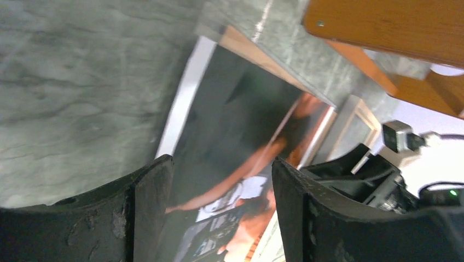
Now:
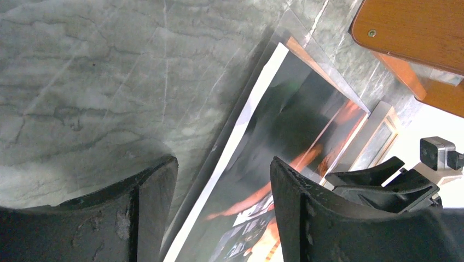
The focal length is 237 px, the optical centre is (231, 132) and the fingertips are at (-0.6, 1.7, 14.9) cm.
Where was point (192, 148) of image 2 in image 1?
[155, 125]
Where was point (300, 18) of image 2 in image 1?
[249, 8]
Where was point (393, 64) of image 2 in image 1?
[349, 54]
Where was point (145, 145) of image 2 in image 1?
[108, 119]
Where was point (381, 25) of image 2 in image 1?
[327, 16]
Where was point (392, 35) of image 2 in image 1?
[335, 23]
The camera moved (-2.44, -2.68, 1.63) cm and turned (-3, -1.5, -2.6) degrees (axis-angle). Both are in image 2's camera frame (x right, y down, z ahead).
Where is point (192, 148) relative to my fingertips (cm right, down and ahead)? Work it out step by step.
In image 1: (155, 125)
Lens distortion: small
With the camera's turn undone = (155, 125) rotated by (3, 1.5, 2.6) degrees = (162, 109)
Shift in y = 109 - 148 = -39 px
Pixels from centre = 109 - 132 = -23 px
Depth = (focal length * move down - pixels from centre * move ahead) / shift = (237 * (-2.68) - (-23) * 1.63) / (-39) = (-635.16 - (-37.49)) / (-39) = -597.67 / (-39) = 15.3 cm
Right of the camera = (x - centre x) * depth / focal length = (192 - 231) * 15.3 / 237 = -2.5 cm
Down from the camera = (y - centre y) * depth / focal length = (148 - 132) * 15.3 / 237 = 1.0 cm
From the fingertips = (right, down, depth) - fingertips = (-2.5, 1.0, 15.3) - (-0.6, 1.7, 14.9) = (-1.9, -0.7, 0.4) cm
Between the fingers? maybe
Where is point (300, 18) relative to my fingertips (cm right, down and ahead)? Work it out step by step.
In image 1: (249, 8)
Lens distortion: small
With the camera's turn undone = (249, 8) rotated by (3, 1.5, 2.6) degrees = (262, -7)
Shift in x = 262 - 300 = -38 px
Pixels from centre = 262 - 231 = 31 px
Depth = (focal length * move right - pixels from centre * move ahead) / shift = (237 * (-2.44) - 31 * 1.63) / (-38) = (-578.28 - 50.53) / (-38) = -628.81 / (-38) = 16.5 cm
Right of the camera = (x - centre x) * depth / focal length = (300 - 231) * 16.5 / 237 = 4.8 cm
Down from the camera = (y - centre y) * depth / focal length = (18 - 132) * 16.5 / 237 = -7.9 cm
From the fingertips = (right, down, depth) - fingertips = (4.8, -7.9, 16.5) - (-0.6, 1.7, 14.9) = (5.4, -9.6, 1.6) cm
Between the fingers? no
